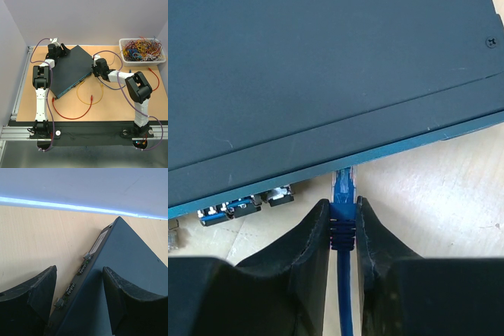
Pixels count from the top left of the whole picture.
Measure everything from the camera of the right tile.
| farther one between the switch seen at (x=299, y=73) and point (x=493, y=142) | point (x=493, y=142) |
| more remote of the blue plug seen at (x=344, y=187) and point (x=463, y=143) | point (x=463, y=143) |
| depth at point (x=368, y=256) | 0.08 m |
